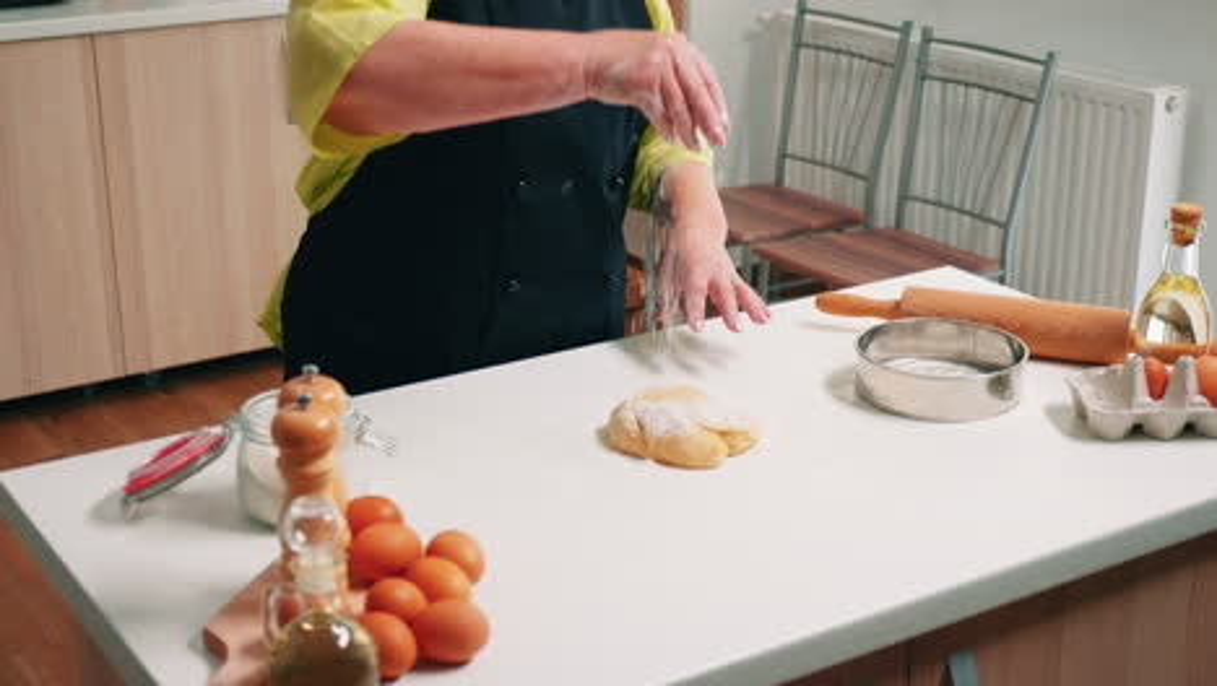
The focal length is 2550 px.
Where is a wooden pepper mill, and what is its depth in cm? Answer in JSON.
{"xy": [310, 466], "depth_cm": 198.8}
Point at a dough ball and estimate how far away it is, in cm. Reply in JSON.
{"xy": [680, 430], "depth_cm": 240.0}
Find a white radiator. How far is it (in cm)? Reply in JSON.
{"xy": [1067, 175], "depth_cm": 468.7}
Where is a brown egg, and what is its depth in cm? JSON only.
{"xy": [383, 552], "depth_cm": 209.0}
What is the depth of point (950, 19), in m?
5.053
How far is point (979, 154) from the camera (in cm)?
489.9
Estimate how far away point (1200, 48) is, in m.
4.423
